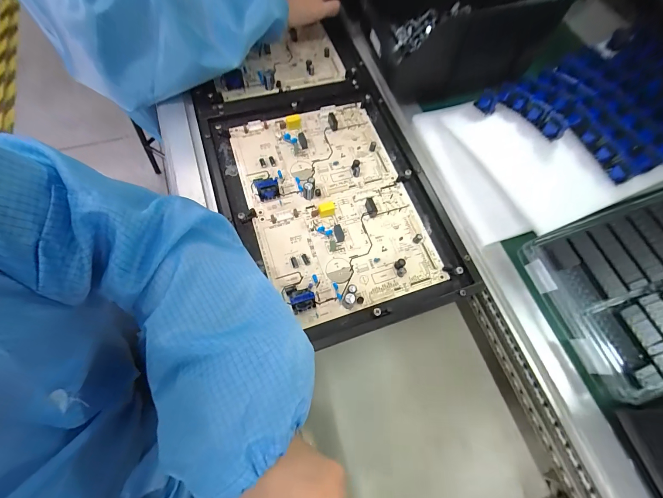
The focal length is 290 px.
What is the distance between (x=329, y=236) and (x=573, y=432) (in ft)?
1.046

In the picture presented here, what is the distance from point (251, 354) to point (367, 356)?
216 mm

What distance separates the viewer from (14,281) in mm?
192

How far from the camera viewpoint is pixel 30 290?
0.658 feet

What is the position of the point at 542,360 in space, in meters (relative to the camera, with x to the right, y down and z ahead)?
(0.221, 0.116, 0.308)

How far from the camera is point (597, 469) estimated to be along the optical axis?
283 mm

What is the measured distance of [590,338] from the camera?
0.982 feet

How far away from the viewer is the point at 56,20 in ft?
1.092

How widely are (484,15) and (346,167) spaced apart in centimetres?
22.0

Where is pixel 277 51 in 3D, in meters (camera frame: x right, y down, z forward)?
(-0.085, -0.310, 0.462)

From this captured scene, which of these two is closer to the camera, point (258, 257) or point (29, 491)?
point (29, 491)

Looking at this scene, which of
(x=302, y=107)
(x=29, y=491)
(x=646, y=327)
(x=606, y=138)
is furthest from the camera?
(x=302, y=107)

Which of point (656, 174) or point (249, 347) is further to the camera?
point (656, 174)

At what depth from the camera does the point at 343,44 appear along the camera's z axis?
1.541 feet

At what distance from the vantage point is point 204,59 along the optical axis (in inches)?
14.70

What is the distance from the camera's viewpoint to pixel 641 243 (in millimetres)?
313

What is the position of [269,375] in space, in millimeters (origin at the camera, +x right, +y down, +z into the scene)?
(-47, 95, 221)

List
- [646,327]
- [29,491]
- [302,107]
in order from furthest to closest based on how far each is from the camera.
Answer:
[302,107] → [646,327] → [29,491]

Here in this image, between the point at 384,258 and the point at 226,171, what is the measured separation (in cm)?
23.1

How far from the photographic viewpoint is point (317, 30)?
1.616 ft

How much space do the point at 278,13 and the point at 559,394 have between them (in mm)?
543

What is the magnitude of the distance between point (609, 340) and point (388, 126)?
35.5cm

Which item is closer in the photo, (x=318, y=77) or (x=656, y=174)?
(x=656, y=174)
